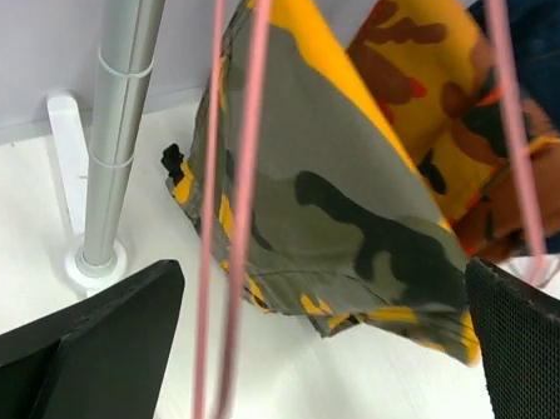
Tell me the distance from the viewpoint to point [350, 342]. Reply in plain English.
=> From the lens, point [350, 342] is about 53.8 cm away.
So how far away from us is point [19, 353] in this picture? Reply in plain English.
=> The estimated depth of point [19, 353] from the camera is 8.3 cm.
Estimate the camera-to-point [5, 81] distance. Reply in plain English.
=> Point [5, 81] is at a depth of 47.5 cm.
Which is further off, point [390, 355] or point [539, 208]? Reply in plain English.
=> Measured from the camera, the farther of point [390, 355] and point [539, 208] is point [390, 355].
